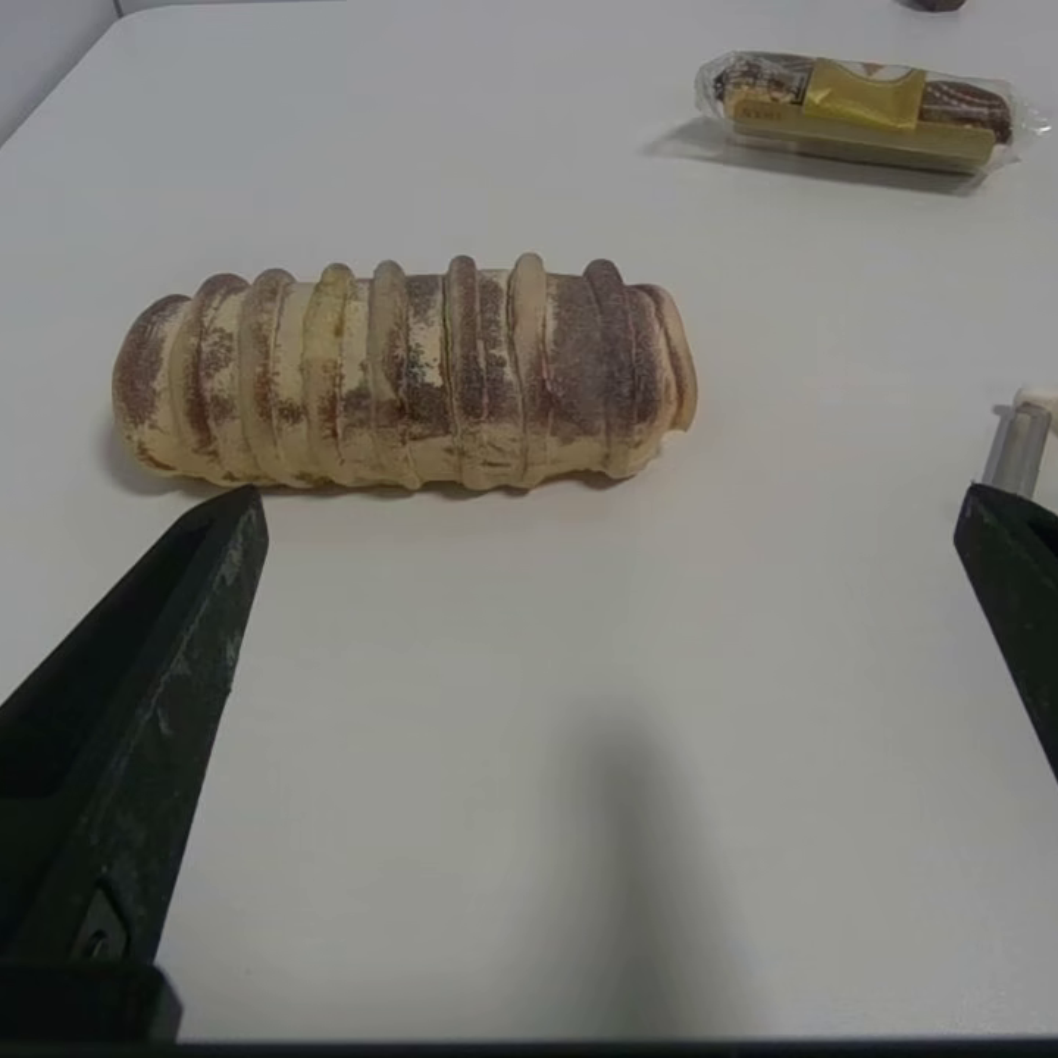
Query: Longest visible extent of the bread roll? Reply in plain English.
Result: Measured end to end, the bread roll is approximately 17.2 cm.
Query: Looking at the picture, what's the actual width of the bread roll? Reply in plain English.
Result: Measured across, the bread roll comes to 6.7 cm.
